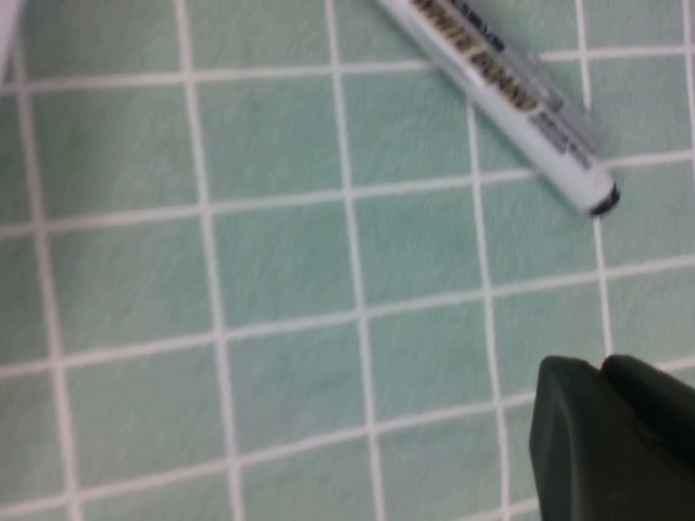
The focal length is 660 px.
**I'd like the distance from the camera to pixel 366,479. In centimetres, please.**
22.1

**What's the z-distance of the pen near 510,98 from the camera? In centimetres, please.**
22.2

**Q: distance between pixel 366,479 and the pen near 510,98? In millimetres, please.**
137

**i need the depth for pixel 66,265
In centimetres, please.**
19.3

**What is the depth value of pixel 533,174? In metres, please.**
0.235

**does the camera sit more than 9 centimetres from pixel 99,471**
Yes

